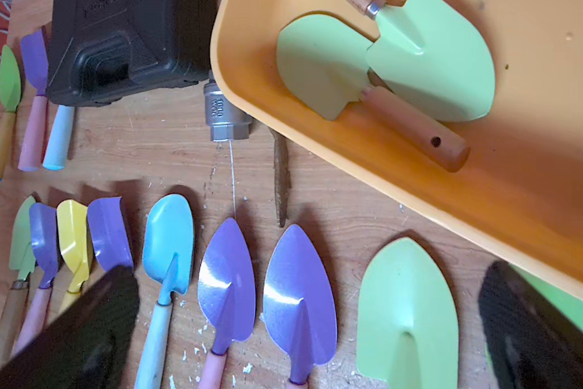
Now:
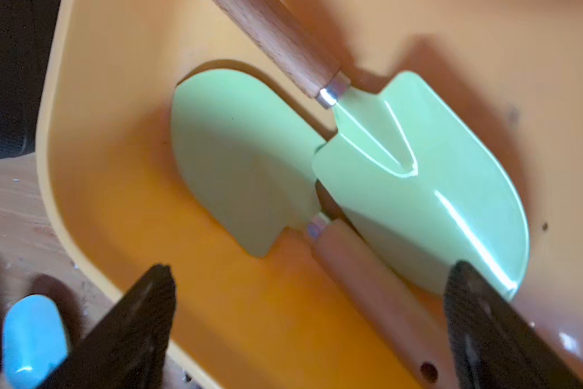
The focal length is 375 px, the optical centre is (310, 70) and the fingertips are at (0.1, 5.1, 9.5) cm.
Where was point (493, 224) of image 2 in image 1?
[473, 71]
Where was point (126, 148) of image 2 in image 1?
[252, 61]
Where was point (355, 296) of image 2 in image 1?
[391, 119]
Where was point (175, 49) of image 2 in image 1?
[280, 10]
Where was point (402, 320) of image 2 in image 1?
[418, 122]
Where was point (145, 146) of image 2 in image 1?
[261, 64]
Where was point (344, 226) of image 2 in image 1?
[384, 89]
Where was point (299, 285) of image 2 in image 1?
[357, 132]
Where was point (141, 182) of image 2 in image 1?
[261, 82]
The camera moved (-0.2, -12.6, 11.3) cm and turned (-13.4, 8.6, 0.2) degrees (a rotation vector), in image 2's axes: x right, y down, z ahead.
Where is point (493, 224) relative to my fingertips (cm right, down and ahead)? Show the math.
Match in image 1: (473, 71)
Lens distortion: small
With the camera's turn undone = (473, 71) rotated by (13.4, -8.6, -0.2) degrees = (413, -17)
Parallax in y = -17 − 224 = -241 px
Pixels from centre = -17 − 70 = -87 px
Depth = (focal length × move down − pixels from centre × move ahead) / parallax = (375 × (-12.6) − (-87) × 11.3) / (-241) = (-4725 − (-983.1)) / (-241) = -3741.9 / (-241) = 15.5 cm
Right of the camera ≈ 7.6 cm
Down from the camera ≈ 5.9 cm
From the fingertips = (right, down, depth) − fingertips = (7.6, 5.9, 15.5) − (0.1, 5.1, 9.5) = (7.5, 0.8, 6.0) cm
Would the fingertips close on that exact spot? no
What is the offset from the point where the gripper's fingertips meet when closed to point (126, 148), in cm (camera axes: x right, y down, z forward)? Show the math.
Match in image 1: (252, 61)
Lens distortion: small
With the camera's turn undone = (252, 61) rotated by (13.4, -8.6, -0.2) degrees = (189, -31)
Parallax in y = -31 − 148 = -179 px
Pixels from centre = -31 − 70 = -101 px
Depth = (focal length × move down − pixels from centre × move ahead) / parallax = (375 × (-12.6) − (-101) × 11.3) / (-179) = (-4725 − (-1141.3)) / (-179) = -3583.7 / (-179) = 20.0 cm
Right of the camera ≈ -9.8 cm
Down from the camera ≈ 3.9 cm
From the fingertips = (right, down, depth) − fingertips = (-9.8, 3.9, 20.0) − (0.1, 5.1, 9.5) = (-9.9, -1.2, 10.5) cm
Would the fingertips close on that exact spot? no
